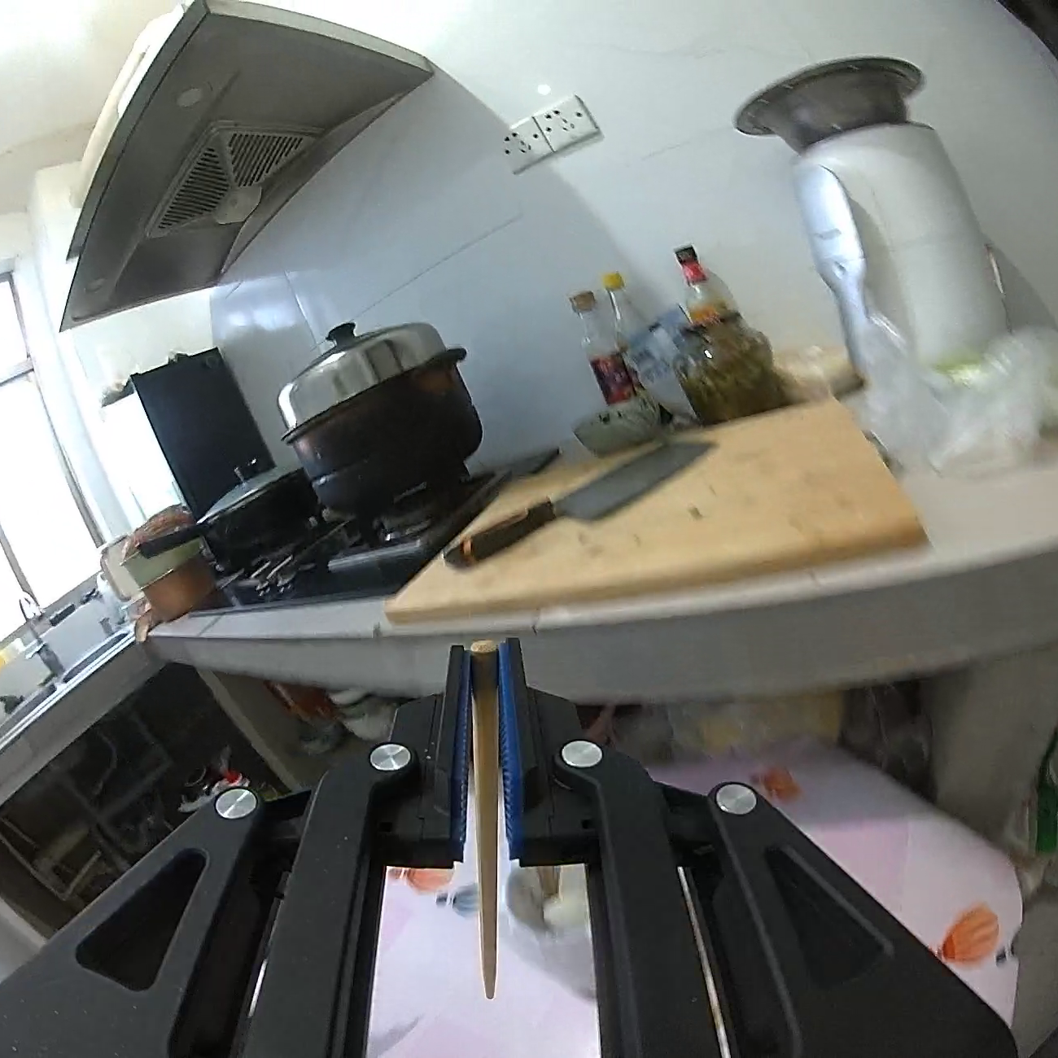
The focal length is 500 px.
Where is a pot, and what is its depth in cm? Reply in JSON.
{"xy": [379, 417], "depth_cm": 60.8}
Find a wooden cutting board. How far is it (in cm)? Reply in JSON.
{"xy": [791, 490], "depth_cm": 32.4}
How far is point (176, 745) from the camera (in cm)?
133.7
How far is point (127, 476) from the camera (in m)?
1.306
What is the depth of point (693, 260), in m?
0.609
